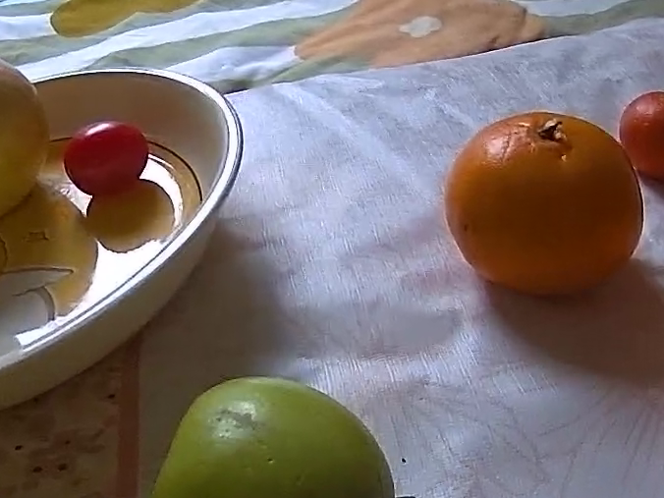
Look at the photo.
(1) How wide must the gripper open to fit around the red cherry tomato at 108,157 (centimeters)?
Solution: 3.3
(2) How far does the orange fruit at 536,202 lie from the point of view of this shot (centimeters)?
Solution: 18.9
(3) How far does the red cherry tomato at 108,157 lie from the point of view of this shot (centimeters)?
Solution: 26.8
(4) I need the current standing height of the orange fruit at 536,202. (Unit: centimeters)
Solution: 4.6
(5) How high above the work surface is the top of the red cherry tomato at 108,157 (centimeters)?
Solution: 3.0
